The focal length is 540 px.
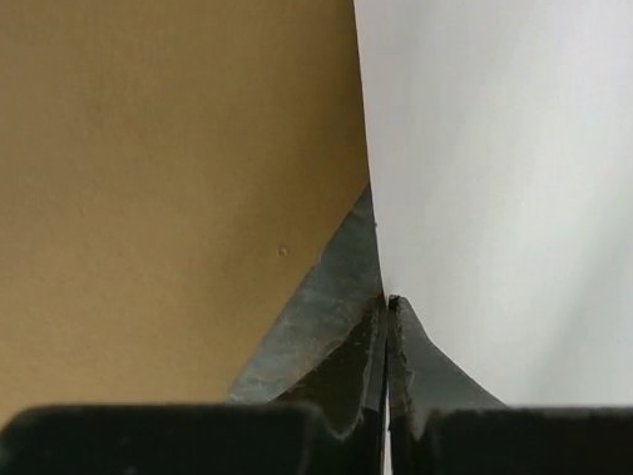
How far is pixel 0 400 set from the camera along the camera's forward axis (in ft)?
0.68

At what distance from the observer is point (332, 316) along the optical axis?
22.7 cm

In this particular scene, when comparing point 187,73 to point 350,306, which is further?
point 350,306

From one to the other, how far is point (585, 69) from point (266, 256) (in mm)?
159

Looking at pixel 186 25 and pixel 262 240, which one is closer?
pixel 186 25

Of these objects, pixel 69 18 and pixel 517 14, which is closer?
pixel 69 18

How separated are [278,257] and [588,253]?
0.15 metres

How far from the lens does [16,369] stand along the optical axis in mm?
205

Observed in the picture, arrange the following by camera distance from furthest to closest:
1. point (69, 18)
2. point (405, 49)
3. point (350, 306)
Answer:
point (350, 306)
point (405, 49)
point (69, 18)

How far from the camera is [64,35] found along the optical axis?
0.601 ft

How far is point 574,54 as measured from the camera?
221 millimetres

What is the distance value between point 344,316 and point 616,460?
200 millimetres

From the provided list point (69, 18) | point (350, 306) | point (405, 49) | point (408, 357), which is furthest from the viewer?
point (350, 306)

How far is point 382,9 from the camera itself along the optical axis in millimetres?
201

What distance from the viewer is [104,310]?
0.21 metres

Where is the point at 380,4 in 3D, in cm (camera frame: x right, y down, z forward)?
(2.4, -8.6, 20.1)

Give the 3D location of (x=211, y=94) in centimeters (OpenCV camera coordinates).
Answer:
(-3.6, -5.0, 19.7)

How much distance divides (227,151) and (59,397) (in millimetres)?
109

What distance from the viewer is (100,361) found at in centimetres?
21.0

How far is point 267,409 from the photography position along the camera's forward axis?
34 millimetres

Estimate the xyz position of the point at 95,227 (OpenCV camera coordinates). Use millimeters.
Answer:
(-75, -3, 199)

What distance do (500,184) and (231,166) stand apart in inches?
4.44

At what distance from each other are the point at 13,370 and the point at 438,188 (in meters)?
0.17
